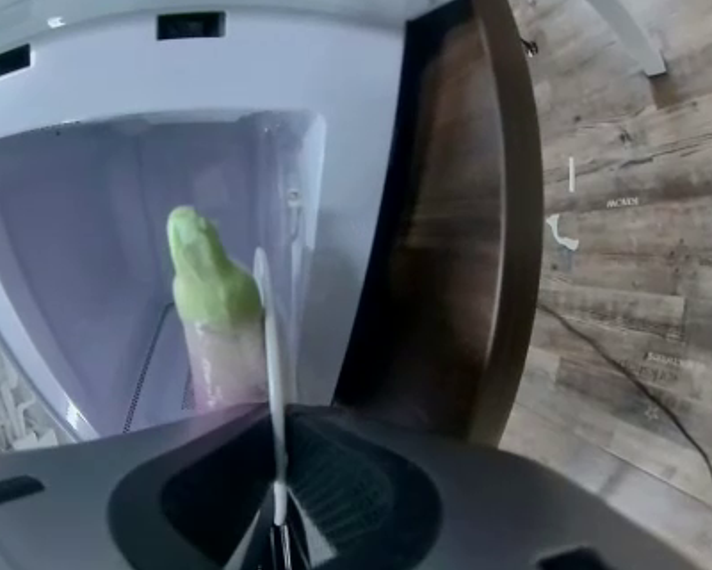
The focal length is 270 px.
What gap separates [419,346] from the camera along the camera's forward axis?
0.426 ft

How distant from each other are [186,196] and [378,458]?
36.8 centimetres

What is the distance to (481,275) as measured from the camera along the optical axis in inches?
3.82

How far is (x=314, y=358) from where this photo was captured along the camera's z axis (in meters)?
0.164

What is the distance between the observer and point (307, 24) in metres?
0.070

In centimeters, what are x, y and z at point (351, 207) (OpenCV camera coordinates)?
(-0.1, -3.4, 11.8)

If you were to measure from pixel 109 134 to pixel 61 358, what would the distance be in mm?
212

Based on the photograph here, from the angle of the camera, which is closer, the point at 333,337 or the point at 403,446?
the point at 403,446

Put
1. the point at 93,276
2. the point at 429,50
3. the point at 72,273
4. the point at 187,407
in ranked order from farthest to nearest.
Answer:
1. the point at 187,407
2. the point at 93,276
3. the point at 72,273
4. the point at 429,50

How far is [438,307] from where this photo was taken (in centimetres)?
11.8

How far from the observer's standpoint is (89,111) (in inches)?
2.15

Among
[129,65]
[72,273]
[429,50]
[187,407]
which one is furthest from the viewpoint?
[187,407]

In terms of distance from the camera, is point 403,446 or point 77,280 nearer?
point 403,446

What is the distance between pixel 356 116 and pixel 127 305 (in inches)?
12.46

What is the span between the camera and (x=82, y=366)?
0.139 m

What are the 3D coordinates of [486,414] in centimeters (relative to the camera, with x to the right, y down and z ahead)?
(5.4, 5.0, 10.2)

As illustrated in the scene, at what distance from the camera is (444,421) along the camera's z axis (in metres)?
0.114

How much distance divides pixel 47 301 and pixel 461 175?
0.806 ft

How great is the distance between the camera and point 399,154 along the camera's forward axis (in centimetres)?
12.9

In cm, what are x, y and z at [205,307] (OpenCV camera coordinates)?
(-5.8, 0.9, 9.4)

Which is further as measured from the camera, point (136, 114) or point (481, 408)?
point (481, 408)

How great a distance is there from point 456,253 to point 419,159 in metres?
0.048

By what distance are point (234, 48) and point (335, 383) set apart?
0.638ft
